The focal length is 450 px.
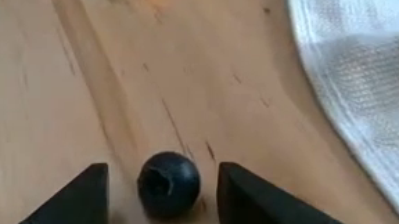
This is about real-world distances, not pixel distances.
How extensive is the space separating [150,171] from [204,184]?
0.056 ft

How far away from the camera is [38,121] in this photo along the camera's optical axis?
13.1 centimetres

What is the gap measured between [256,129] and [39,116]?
6.5 cm

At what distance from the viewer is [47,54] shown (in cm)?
15.0

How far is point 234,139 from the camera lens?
12.8 cm

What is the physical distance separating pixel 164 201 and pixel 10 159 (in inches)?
1.92

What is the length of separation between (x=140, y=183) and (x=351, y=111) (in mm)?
61

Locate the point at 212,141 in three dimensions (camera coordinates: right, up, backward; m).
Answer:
(0.003, -0.008, -0.127)

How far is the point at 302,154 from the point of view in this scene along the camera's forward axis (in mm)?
124

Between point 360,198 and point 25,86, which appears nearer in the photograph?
point 360,198

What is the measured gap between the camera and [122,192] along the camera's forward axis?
4.58 inches

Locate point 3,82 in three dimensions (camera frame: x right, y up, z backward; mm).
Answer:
(-65, 10, -141)

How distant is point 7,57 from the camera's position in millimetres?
149

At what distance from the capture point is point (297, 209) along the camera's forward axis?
8.2 centimetres

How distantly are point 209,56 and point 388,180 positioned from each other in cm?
6.3

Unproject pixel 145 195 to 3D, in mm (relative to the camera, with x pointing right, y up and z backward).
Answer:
(-13, -20, -109)

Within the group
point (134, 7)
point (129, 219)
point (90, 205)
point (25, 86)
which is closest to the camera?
point (90, 205)

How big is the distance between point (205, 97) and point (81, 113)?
0.125ft

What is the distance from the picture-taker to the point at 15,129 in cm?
12.9

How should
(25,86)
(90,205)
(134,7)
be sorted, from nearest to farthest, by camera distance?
(90,205)
(25,86)
(134,7)

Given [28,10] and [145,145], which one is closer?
[145,145]

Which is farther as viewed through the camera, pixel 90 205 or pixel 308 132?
pixel 308 132

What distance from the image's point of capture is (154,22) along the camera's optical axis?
0.522ft
